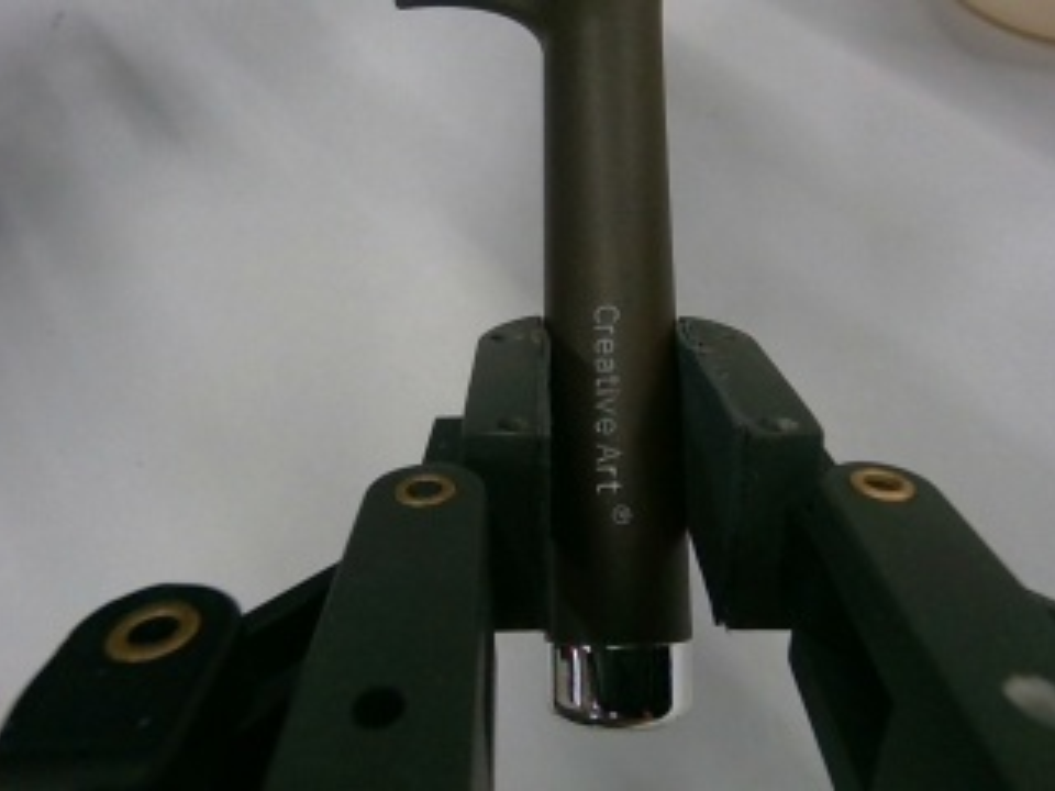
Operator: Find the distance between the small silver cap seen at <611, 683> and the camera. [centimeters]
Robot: ~8cm
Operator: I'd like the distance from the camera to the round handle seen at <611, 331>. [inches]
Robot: ~3in
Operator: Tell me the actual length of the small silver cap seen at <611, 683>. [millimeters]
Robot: ~14mm
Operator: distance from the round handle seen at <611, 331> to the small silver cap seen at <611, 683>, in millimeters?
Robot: ~40mm
